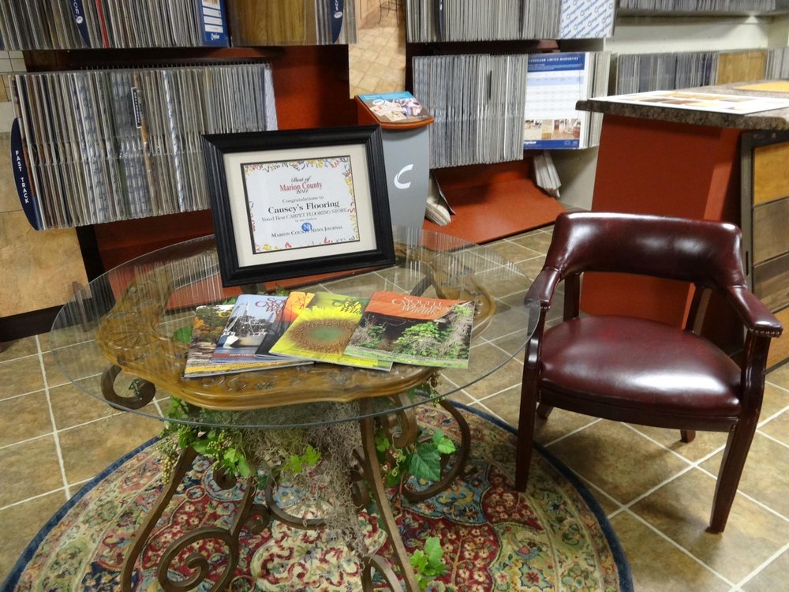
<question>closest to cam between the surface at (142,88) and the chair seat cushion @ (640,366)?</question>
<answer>The chair seat cushion @ (640,366) is closer to the camera.</answer>
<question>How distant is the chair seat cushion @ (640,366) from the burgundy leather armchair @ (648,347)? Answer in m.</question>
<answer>Straight line: 0.101 m.</answer>
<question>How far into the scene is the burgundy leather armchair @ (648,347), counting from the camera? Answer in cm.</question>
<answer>I'd estimate 230.3 cm.</answer>
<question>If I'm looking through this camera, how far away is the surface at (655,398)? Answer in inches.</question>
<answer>About 83.7 in from the camera.</answer>
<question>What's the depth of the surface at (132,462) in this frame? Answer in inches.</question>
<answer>About 100.5 in.</answer>
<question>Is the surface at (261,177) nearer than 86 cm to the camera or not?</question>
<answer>Nope.</answer>
